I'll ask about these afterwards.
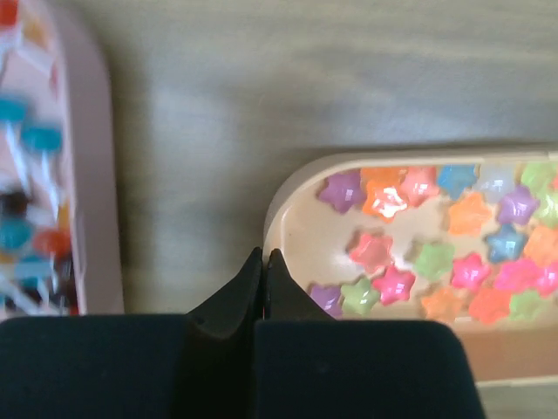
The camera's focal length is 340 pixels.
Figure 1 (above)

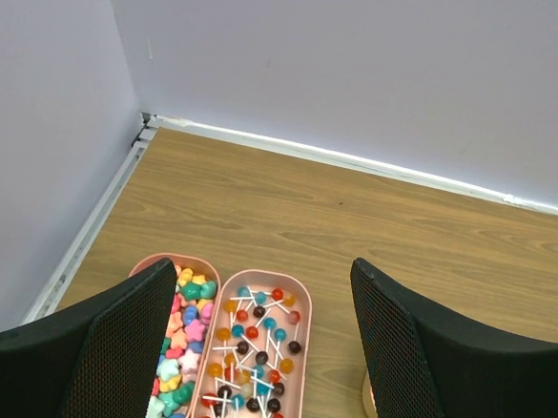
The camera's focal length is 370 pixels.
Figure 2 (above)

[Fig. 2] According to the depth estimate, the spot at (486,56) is 44.5 cm from the camera.
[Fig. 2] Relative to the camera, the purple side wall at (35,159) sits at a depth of 41.7 cm.
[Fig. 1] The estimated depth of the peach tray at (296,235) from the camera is 16.7 cm.
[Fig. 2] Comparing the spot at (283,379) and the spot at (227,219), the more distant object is the spot at (227,219).
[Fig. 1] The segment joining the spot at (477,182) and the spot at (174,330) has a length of 17.0 cm.
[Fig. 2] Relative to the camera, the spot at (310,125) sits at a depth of 58.5 cm.
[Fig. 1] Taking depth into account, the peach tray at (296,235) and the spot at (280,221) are 1.4 cm apart.
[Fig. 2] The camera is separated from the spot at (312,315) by 44.6 cm.
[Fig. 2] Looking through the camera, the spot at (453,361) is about 6.3 cm away.
